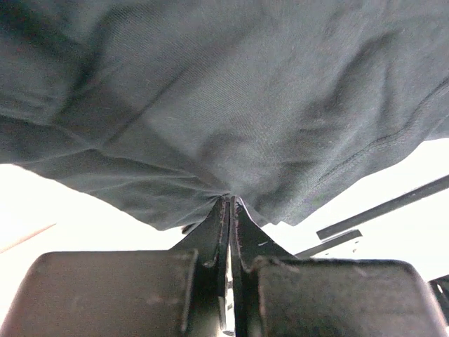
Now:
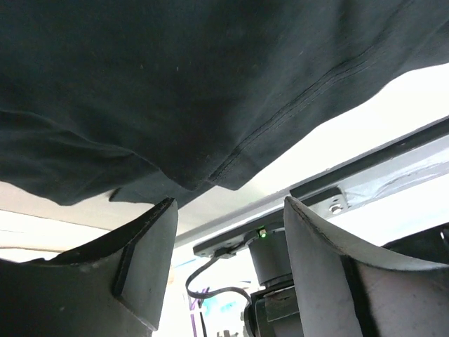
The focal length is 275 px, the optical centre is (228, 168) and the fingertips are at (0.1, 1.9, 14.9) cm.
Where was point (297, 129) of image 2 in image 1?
[346, 181]
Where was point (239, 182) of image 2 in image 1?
[298, 220]
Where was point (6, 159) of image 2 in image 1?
[134, 194]
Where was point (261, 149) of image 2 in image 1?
[318, 194]
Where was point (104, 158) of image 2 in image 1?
[204, 196]
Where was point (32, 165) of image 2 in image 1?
[149, 200]
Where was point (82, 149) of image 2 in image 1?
[190, 189]
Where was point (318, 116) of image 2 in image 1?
[362, 172]
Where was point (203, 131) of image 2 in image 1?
[289, 181]
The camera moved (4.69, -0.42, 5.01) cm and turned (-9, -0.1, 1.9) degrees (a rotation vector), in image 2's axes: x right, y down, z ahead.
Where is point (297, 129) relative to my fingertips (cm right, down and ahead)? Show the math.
In image 1: (346, 181)
Lens distortion: small
Without the rotation = (346, 181) rotated by (9, 0.1, -1.9) degrees = (347, 134)
Disparity in x = 347 − 297 = 50 px
Pixels from centre = 347 − 228 = 119 px
Depth = (focal length × move right − pixels from centre × move ahead) ÷ disparity = (275 × 4.69 − 119 × 5.01) ÷ 50 = (1289.75 − 596.19) ÷ 50 = 693.56 ÷ 50 = 13.9 cm
Right of the camera = (x − centre x) × depth ÷ focal length = (297 − 228) × 13.9 ÷ 275 = 3.5 cm
Down from the camera = (y − centre y) × depth ÷ focal length = (129 − 168) × 13.9 ÷ 275 = -2.0 cm
From the fingertips = (right, down, depth) − fingertips = (3.5, -2.0, 13.9) − (0.1, 1.9, 14.9) = (3.4, -3.9, -1.0) cm
If I closed now, would that point be between the fingertips? no
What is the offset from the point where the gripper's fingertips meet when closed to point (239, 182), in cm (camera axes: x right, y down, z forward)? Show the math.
In image 1: (298, 220)
Lens distortion: small
Without the rotation = (298, 220) rotated by (9, 0.1, -1.9) degrees = (298, 174)
Disparity in x = 298 − 239 = 59 px
Pixels from centre = 298 − 228 = 70 px
Depth = (focal length × move right − pixels from centre × move ahead) ÷ disparity = (275 × 4.69 − 70 × 5.01) ÷ 59 = (1289.75 − 350.7) ÷ 59 = 939.05 ÷ 59 = 15.9 cm
Right of the camera = (x − centre x) × depth ÷ focal length = (239 − 228) × 15.9 ÷ 275 = 0.6 cm
Down from the camera = (y − centre y) × depth ÷ focal length = (182 − 168) × 15.9 ÷ 275 = 0.8 cm
From the fingertips = (right, down, depth) − fingertips = (0.6, 0.8, 15.9) − (0.1, 1.9, 14.9) = (0.5, -1.1, 1.0) cm
If I closed now, would that point be between the fingertips? maybe
